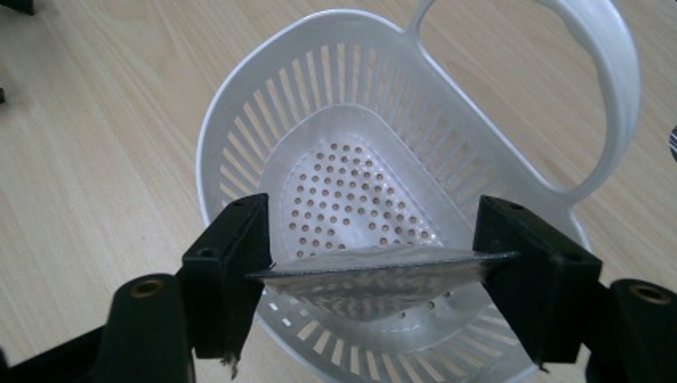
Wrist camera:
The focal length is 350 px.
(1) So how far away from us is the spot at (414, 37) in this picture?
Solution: 14.3 cm
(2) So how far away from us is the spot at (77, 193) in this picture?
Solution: 23.8 cm
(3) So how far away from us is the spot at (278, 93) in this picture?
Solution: 17.7 cm
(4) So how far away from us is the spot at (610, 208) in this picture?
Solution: 22.9 cm
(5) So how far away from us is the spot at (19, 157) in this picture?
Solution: 24.7 cm
